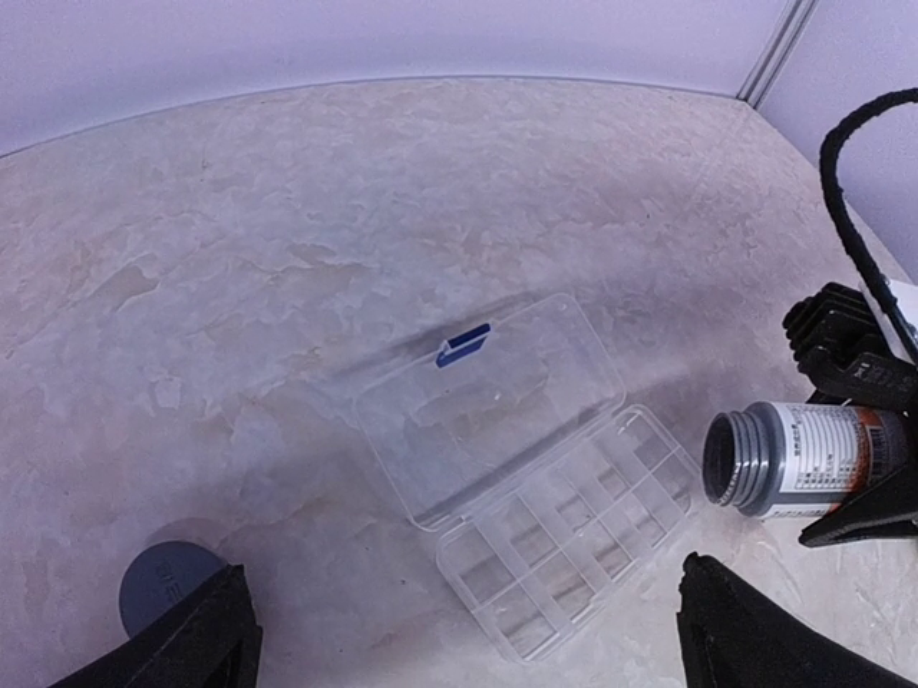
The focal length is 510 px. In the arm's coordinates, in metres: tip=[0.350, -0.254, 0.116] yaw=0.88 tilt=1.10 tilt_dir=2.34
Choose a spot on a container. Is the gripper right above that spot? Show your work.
Container: pixel (508, 447)
Going straight down, the gripper lands at: (408, 629)
Error right in the picture: about 0.044 m
Error up in the picture: about 0.085 m
Picture right, in the arm's axes = (cos(yaw), sin(yaw)) = (cos(0.88), sin(0.88)) = (0.637, 0.771)
Picture up, in the arm's axes = (-sin(yaw), cos(yaw)) = (-0.771, 0.637)
Move = error right * picture right + error up * picture up = 0.044 * (0.637, 0.771) + 0.085 * (-0.771, 0.637) = (-0.038, 0.088) m
Goal = tip + move = (0.350, -0.254) + (-0.038, 0.088) = (0.312, -0.166) m
Distance to move = sqrt((-0.038)^2 + 0.088^2) = 0.096 m
Lined up (within 0.02 m)? 0.096 >= 0.02, so no
